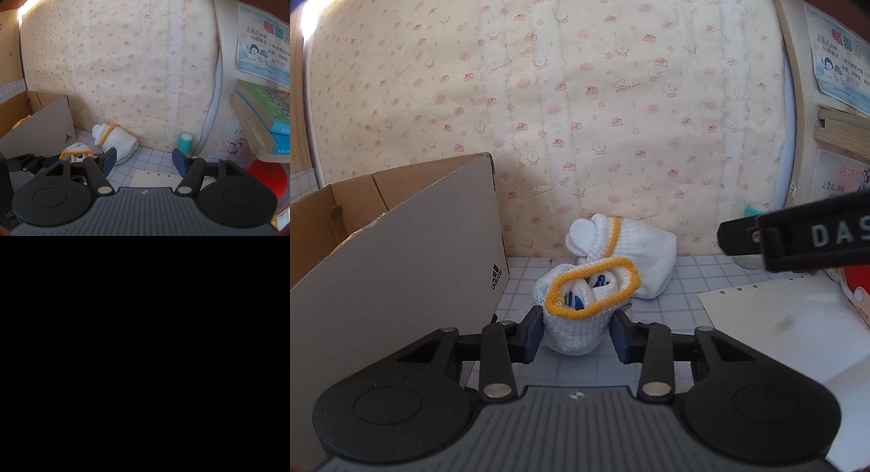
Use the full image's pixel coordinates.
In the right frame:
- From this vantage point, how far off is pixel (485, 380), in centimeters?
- 6.3 centimeters
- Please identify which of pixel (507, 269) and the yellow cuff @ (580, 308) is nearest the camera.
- the yellow cuff @ (580, 308)
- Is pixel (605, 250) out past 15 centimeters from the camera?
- yes
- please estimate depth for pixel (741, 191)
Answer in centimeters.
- 22.2 centimeters
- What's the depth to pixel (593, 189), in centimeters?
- 23.7 centimeters
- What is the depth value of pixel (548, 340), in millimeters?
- 133 millimeters
